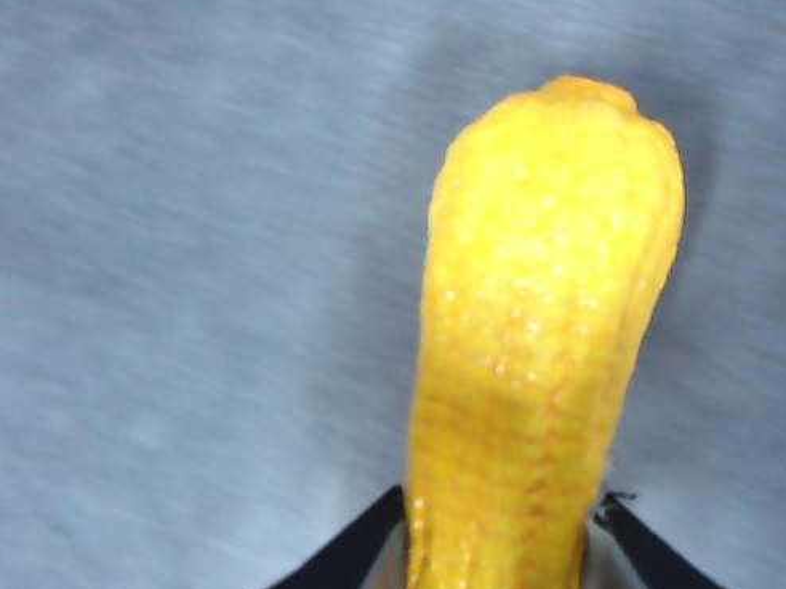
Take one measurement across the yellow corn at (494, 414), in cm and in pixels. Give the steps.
True size ≈ 3.5 cm
Edge pixels: (413, 407), (615, 426)
Apparent size = √((615 - 413)² + (426 - 407)²) = 203 px
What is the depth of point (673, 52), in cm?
14.8
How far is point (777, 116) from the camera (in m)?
0.148
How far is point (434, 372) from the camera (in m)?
0.121
